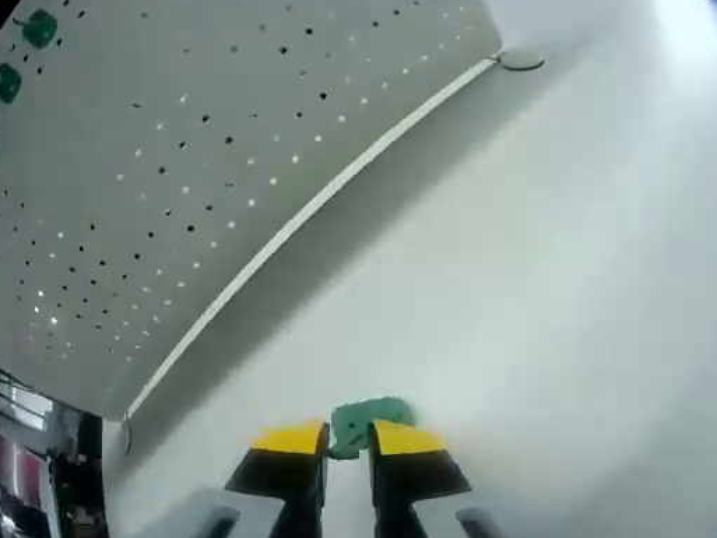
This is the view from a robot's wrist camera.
<question>Could you estimate how much farther the spot at (245, 118) is from the camera than the spot at (576, 180)?
[a] 0.008 meters
[b] 0.053 meters
[c] 0.015 meters
[d] 0.028 meters</question>
<answer>[b]</answer>
<question>Would the spot at (354, 418) be more than 0.15 meters from the camera in this shot?
[a] No
[b] Yes</question>
<answer>[a]</answer>
<question>Tell me if the spot at (450, 109) is beyond 0.4 meters from the camera.
[a] No
[b] Yes</question>
<answer>[a]</answer>
<question>What distance is the spot at (204, 69) from the camera at?
[a] 0.153 meters
[b] 0.076 meters</question>
<answer>[a]</answer>
<question>How long would a straight line from the spot at (576, 180) to the spot at (245, 118) be?
[a] 0.229 meters
[b] 0.452 meters
[c] 0.635 meters
[d] 0.322 meters</question>
<answer>[a]</answer>
<question>Report the depth value at the spot at (337, 534).
[a] 0.157 meters
[b] 0.106 meters
[c] 0.072 meters</question>
<answer>[b]</answer>
<question>For the log: distance between the spot at (204, 69) and the spot at (354, 418)?
[a] 0.238 meters
[b] 0.109 meters</question>
<answer>[a]</answer>
